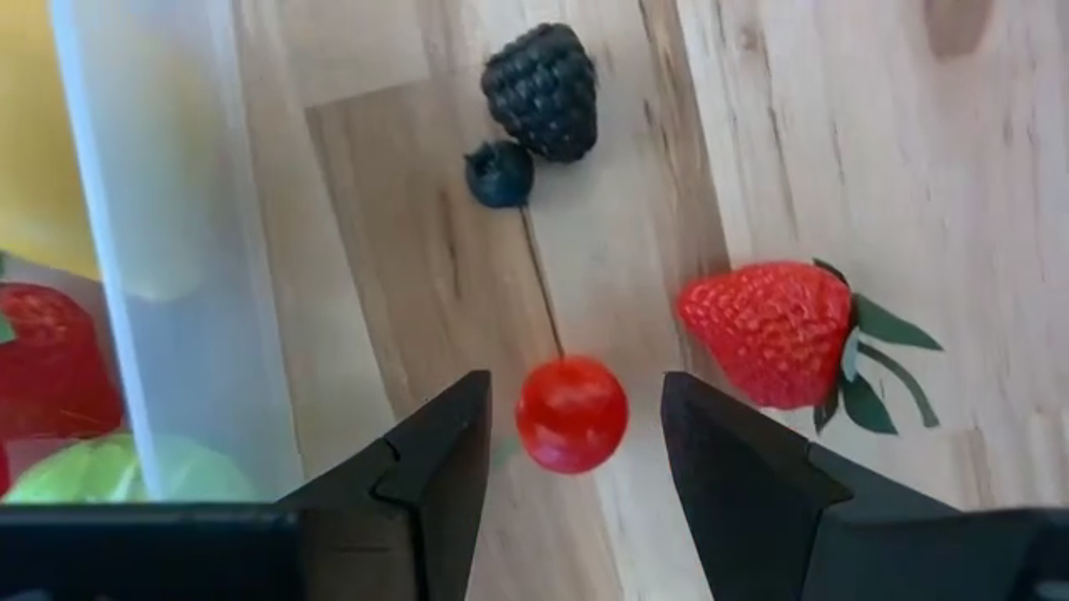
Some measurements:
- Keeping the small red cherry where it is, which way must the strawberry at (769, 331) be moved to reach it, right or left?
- left
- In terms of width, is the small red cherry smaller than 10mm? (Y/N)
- N
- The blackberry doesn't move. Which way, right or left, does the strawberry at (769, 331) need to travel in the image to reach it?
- left
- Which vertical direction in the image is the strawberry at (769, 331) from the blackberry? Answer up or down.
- down
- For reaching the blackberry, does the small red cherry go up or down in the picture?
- up
